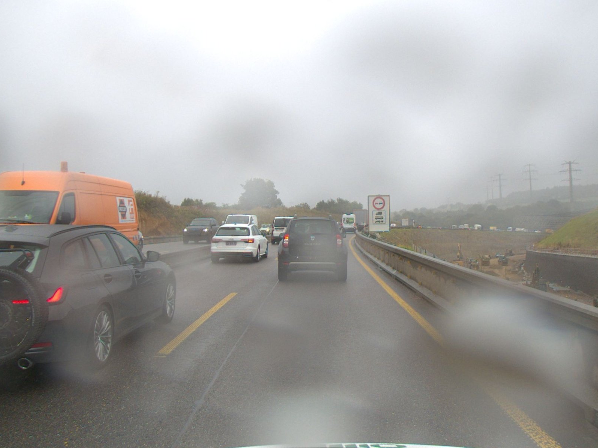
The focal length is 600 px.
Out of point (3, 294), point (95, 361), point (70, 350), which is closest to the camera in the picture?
point (3, 294)

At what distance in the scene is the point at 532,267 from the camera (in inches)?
253

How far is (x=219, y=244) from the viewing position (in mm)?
22030

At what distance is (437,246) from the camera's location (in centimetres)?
3369

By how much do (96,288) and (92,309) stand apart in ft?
2.73

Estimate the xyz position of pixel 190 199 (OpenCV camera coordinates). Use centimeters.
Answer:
(-387, -83, 2182)

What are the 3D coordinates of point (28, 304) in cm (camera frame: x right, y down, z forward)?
(-223, 63, 509)

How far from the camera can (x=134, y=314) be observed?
7257mm

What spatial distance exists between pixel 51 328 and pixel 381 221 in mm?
30033

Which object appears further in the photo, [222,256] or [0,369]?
[222,256]

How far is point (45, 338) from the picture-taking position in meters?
4.92

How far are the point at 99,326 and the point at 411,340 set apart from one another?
2986 cm

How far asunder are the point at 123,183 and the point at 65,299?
41.2 feet

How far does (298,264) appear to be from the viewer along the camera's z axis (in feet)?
48.8

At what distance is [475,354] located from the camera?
694 cm

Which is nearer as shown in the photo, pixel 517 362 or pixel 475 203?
pixel 517 362

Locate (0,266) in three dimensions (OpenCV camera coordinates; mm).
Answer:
(-2305, 315, 4783)

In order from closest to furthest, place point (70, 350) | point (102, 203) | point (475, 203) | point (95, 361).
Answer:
point (70, 350), point (95, 361), point (102, 203), point (475, 203)

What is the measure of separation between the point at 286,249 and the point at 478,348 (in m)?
8.17

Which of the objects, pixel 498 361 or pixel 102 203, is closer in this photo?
pixel 498 361

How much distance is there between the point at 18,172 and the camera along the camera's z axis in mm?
4813

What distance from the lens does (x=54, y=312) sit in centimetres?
514

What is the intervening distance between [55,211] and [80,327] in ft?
35.5
